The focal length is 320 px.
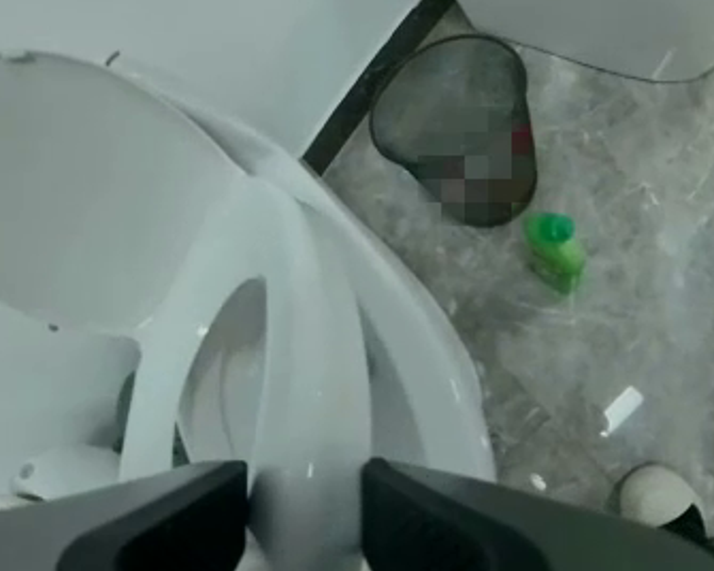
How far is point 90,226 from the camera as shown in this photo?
320mm

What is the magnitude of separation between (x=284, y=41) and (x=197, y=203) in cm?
53.3

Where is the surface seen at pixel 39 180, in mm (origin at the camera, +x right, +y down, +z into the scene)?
(-367, -134, 261)

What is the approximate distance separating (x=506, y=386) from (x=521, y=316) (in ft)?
0.41

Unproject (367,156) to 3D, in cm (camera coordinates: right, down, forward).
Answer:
(3.4, -34.7, 84.5)

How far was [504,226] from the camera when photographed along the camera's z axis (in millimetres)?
610

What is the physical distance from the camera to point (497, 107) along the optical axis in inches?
16.31

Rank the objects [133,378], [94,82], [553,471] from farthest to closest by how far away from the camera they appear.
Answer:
1. [133,378]
2. [553,471]
3. [94,82]

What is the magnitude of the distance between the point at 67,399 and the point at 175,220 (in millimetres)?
1007

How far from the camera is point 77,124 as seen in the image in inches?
10.13

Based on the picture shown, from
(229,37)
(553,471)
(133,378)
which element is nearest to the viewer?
(553,471)

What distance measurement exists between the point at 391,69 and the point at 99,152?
0.82 metres

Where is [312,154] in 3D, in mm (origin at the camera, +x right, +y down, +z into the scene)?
(-118, -369, 864)

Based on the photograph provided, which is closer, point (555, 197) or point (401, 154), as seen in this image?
point (401, 154)

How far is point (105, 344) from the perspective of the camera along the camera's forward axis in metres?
0.80

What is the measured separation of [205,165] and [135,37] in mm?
428

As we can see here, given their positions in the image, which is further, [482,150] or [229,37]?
[229,37]

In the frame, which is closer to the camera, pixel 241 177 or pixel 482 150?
pixel 241 177

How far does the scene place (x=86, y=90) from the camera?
244 mm

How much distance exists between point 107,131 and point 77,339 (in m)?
0.78

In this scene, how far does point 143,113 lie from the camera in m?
0.29

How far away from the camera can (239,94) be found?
0.65 metres

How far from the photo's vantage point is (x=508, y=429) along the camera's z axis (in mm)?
518
